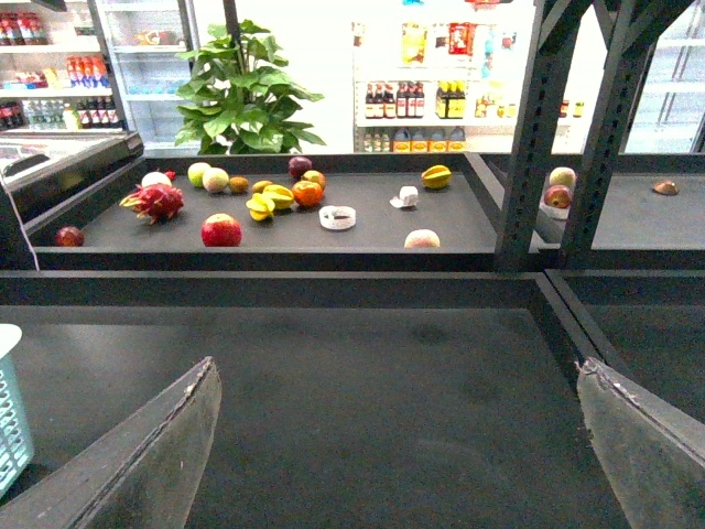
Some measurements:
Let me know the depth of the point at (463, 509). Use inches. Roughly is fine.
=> around 20in
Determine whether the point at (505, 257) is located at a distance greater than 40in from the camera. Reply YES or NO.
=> NO
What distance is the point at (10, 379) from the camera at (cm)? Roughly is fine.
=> around 49cm
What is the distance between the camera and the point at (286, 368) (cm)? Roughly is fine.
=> around 72cm
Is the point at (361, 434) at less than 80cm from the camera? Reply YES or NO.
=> YES
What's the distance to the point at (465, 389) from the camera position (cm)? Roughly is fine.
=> around 67cm
